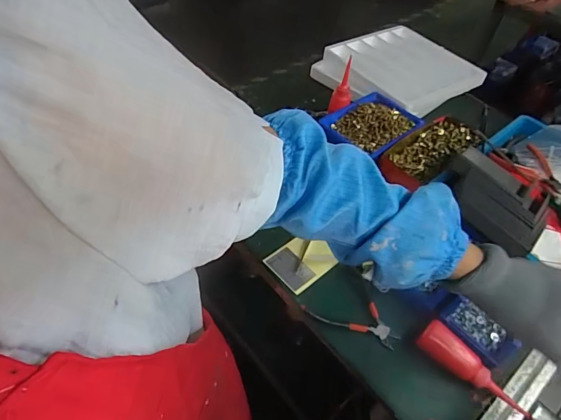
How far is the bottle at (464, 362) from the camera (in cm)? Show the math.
Opposite edges: (423, 329), (525, 418)
Actual span ≈ 19.3 cm
Apparent span = √((525 - 423)² + (418 - 329)²) = 135 px
Focal length ≈ 390 px
Depth = focal length · actual span / apparent span = 390 · 19.3 / 135 = 55.8 cm
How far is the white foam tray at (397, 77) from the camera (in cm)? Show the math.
Opposite edges: (310, 68), (485, 76)
Actual span ≈ 46.3 cm
Apparent span = √((485 - 310)² + (76 - 68)²) = 175 px
Depth = focal length · actual span / apparent span = 390 · 46.3 / 175 = 103.2 cm
